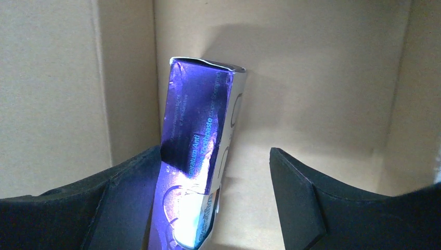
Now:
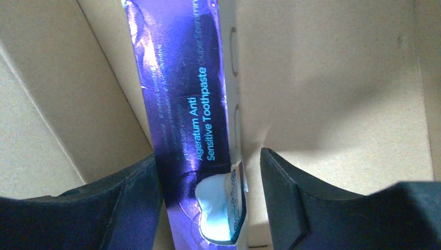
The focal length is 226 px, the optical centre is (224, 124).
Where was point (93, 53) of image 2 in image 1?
[148, 68]
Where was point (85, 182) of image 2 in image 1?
[112, 165]
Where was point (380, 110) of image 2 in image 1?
hidden
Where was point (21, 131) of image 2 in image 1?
[83, 112]
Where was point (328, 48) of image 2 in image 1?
[317, 136]
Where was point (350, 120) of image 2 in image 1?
hidden
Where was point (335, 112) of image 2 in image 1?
hidden
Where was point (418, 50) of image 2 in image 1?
[375, 162]
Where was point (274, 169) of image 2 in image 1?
on the gripper
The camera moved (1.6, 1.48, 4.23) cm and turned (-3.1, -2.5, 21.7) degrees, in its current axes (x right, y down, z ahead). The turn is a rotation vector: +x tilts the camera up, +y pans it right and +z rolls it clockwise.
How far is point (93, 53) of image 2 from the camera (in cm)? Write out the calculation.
Same point in image 1: (148, 68)
Lens distortion: small
Without the rotation = (148, 68) rotated by (3.1, 2.5, -21.7) degrees = (140, 86)
Parallax in x = 140 - 93 = 47 px
Pixels from centre = 140 - 224 = -84 px
Depth = (focal length × move right - pixels from centre × move ahead) / parallax = (226 × 1.6 - (-84) × 4.23) / 47 = (361.6 - (-355.32)) / 47 = 716.92 / 47 = 15.3 cm
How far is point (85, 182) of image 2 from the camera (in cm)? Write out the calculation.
Same point in image 1: (112, 165)
Lens distortion: small
Without the rotation = (112, 165) rotated by (3.1, 2.5, -21.7) degrees = (145, 187)
Parallax in x = 145 - 85 = 60 px
Pixels from centre = 145 - 224 = -79 px
Depth = (focal length × move right - pixels from centre × move ahead) / parallax = (226 × 1.6 - (-79) × 4.23) / 60 = (361.6 - (-334.17)) / 60 = 695.77 / 60 = 11.6 cm
